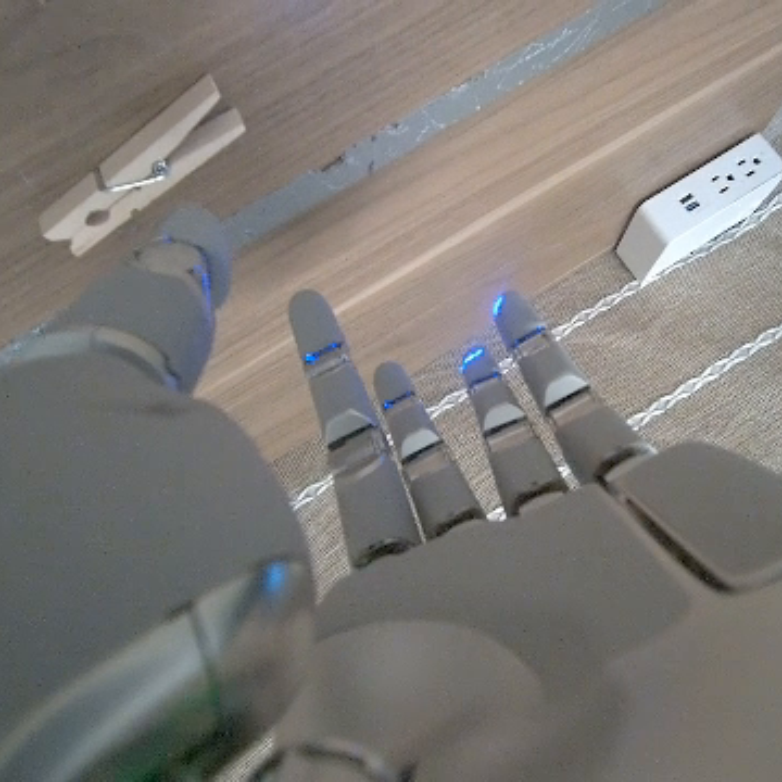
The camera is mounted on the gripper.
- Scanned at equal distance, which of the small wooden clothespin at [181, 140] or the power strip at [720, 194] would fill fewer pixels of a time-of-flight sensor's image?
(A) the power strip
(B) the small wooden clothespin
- (B) the small wooden clothespin
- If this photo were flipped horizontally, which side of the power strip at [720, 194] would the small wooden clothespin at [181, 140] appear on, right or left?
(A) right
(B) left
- (A) right
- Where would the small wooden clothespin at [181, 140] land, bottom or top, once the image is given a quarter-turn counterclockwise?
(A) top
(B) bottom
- (B) bottom
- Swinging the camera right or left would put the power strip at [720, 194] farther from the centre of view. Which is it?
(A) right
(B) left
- (B) left
